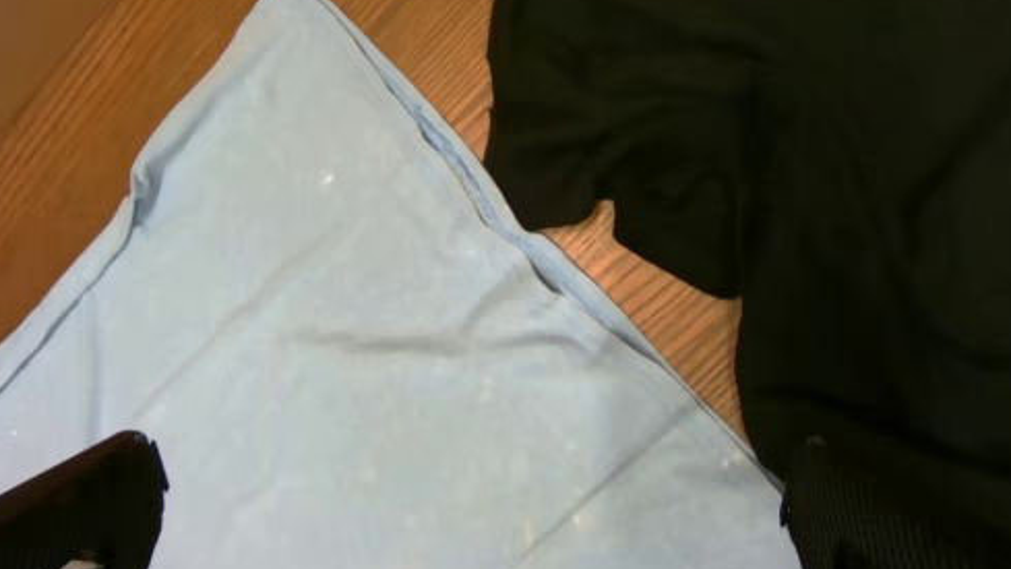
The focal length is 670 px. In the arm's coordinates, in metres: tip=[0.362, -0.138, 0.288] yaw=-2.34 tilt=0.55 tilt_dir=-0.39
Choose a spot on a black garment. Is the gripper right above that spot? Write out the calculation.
Black garment: at (817, 38)
Spot straight below the gripper: (589, 324)
Error right in the picture ~ 0.122 m
Error up in the picture ~ 0.153 m
Picture right, in the arm's axes = (cos(yaw), sin(yaw)) = (cos(-2.34), sin(-2.34)) = (-0.696, -0.718)
Picture up, in the arm's axes = (-sin(yaw), cos(yaw)) = (0.718, -0.696)
Move = error right * picture right + error up * picture up = 0.122 * (-0.696, -0.718) + 0.153 * (0.718, -0.696) = (0.025, -0.194) m
Goal = tip + move = (0.362, -0.138) + (0.025, -0.194) = (0.387, -0.332) m
Length of the move = sqrt(0.025**2 + (-0.194)**2) = 0.196 m
Lined up (within 0.02 m)? 0.196 >= 0.02, so no
